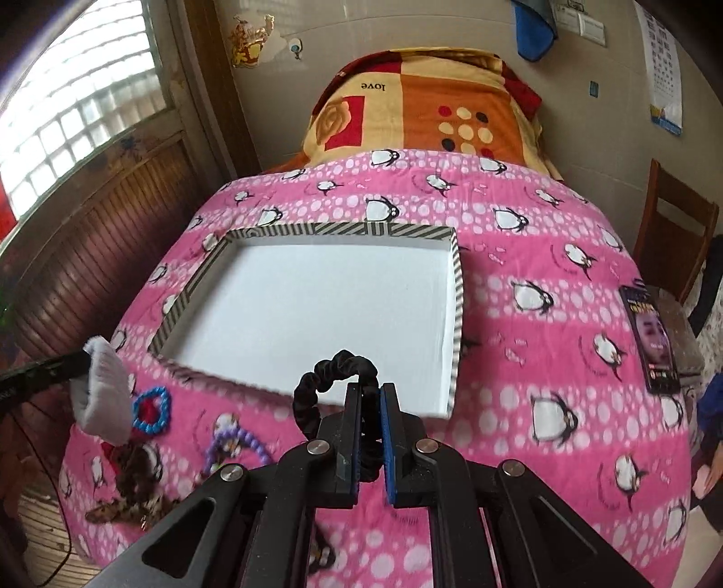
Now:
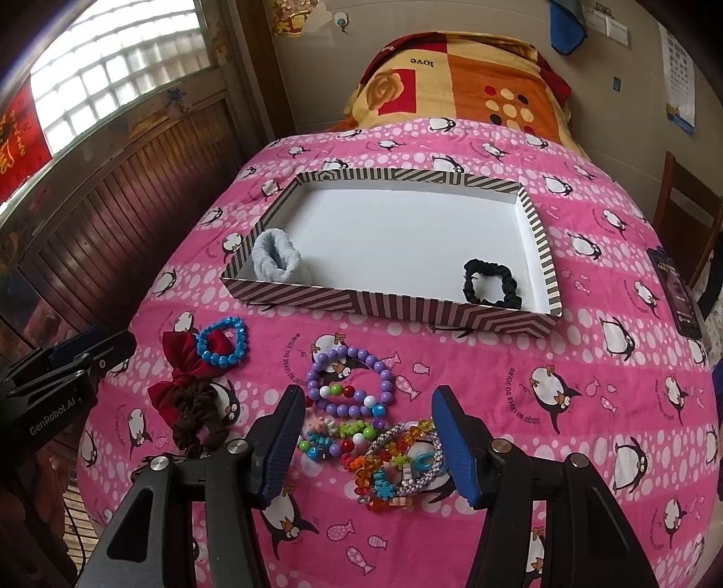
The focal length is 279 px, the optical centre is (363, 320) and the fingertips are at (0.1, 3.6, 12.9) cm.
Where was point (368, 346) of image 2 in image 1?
[256, 428]
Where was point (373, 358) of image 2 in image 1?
[257, 442]
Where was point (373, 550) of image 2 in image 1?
out of view
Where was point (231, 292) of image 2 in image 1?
[159, 362]
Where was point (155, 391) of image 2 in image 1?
[105, 446]
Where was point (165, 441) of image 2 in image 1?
[115, 488]
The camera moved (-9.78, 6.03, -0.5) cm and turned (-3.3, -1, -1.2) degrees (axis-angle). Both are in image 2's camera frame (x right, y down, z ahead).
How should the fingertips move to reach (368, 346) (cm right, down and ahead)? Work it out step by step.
Match in image 1: (256, 428)
Lens distortion: too large to triangulate
Depth ≈ 23.7 cm
Right of the camera = (x - centre x) · depth / focal length = (368 - 363) · 23.7 / 279 = 0.4 cm
Down from the camera = (y - centre y) · depth / focal length = (346 - 320) · 23.7 / 279 = 2.2 cm
Offset = (right, down, depth) - fingertips = (0.4, 2.2, 23.7) - (0.1, 3.6, 12.9) = (0.3, -1.4, 10.8) cm
If I closed now, would that point be between the fingertips? no
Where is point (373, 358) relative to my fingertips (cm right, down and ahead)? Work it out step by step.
Match in image 1: (257, 442)
Lens distortion: too large to triangulate
Depth ≈ 22.3 cm
Right of the camera = (x - centre x) · depth / focal length = (373 - 363) · 22.3 / 279 = 0.8 cm
Down from the camera = (y - centre y) · depth / focal length = (358 - 320) · 22.3 / 279 = 3.0 cm
Offset = (right, down, depth) - fingertips = (0.8, 3.0, 22.3) - (0.1, 3.6, 12.9) = (0.7, -0.6, 9.4) cm
If I closed now, would that point be between the fingertips? no
